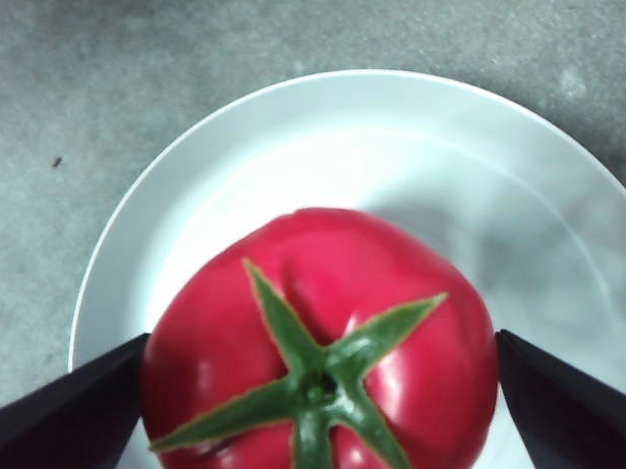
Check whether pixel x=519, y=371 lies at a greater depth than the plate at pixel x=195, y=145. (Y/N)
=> N
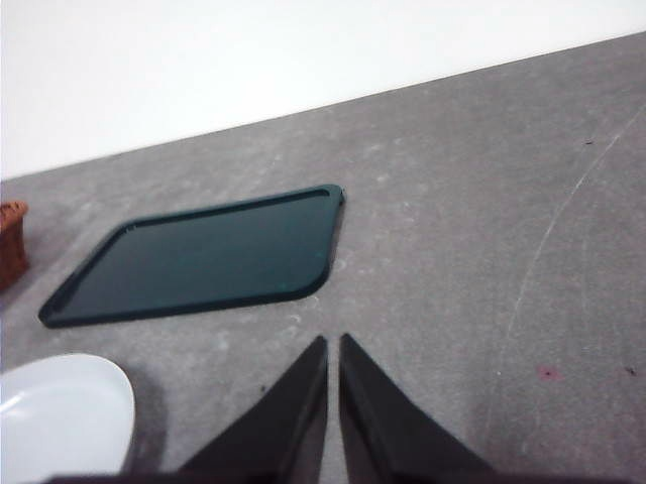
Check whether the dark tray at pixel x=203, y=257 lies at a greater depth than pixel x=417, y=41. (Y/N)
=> N
